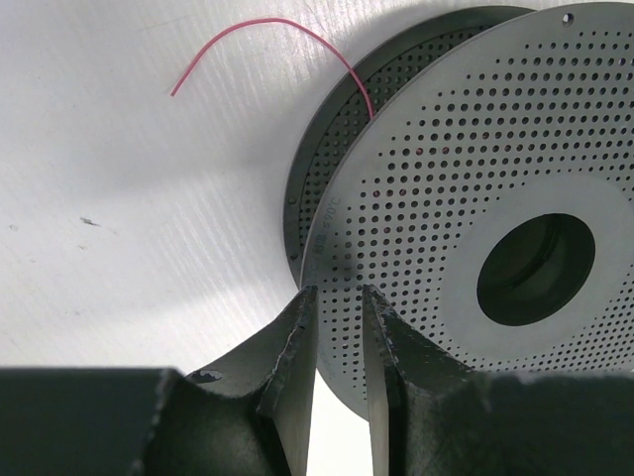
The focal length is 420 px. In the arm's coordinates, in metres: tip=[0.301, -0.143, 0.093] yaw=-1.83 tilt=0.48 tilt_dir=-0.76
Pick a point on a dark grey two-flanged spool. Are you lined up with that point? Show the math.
Dark grey two-flanged spool: at (579, 116)
Going straight down, the gripper lands at: (336, 283)
Gap right in the picture ≈ 0.090 m
Gap up in the picture ≈ 0.061 m
Picture right, in the arm's axes = (cos(yaw), sin(yaw)) = (cos(-1.83), sin(-1.83)) = (-0.256, -0.967)
Picture up, in the arm's axes = (-sin(yaw), cos(yaw)) = (0.967, -0.256)
Move = gap right · picture right + gap up · picture up = 0.090 · (-0.256, -0.967) + 0.061 · (0.967, -0.256) = (0.036, -0.103) m
Target = tip + move = (0.301, -0.143) + (0.036, -0.103) = (0.337, -0.246) m
Distance to move = √(0.036² + (-0.103)²) = 0.109 m
Lined up (within 0.02 m)? 0.109 ≥ 0.02, so no
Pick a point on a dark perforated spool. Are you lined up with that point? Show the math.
Dark perforated spool: at (404, 55)
Going straight down, the gripper lands at: (336, 283)
Gap right in the picture ≈ 0.047 m
Gap up in the picture ≈ 0.081 m
Picture right, in the arm's axes = (cos(yaw), sin(yaw)) = (cos(-1.83), sin(-1.83)) = (-0.256, -0.967)
Picture up, in the arm's axes = (-sin(yaw), cos(yaw)) = (0.967, -0.256)
Move = gap right · picture right + gap up · picture up = 0.047 · (-0.256, -0.967) + 0.081 · (0.967, -0.256) = (0.066, -0.066) m
Target = tip + move = (0.301, -0.143) + (0.066, -0.066) = (0.367, -0.209) m
Distance to move = √(0.066² + (-0.066)²) = 0.093 m
Lined up (within 0.02 m)? 0.093 ≥ 0.02, so no
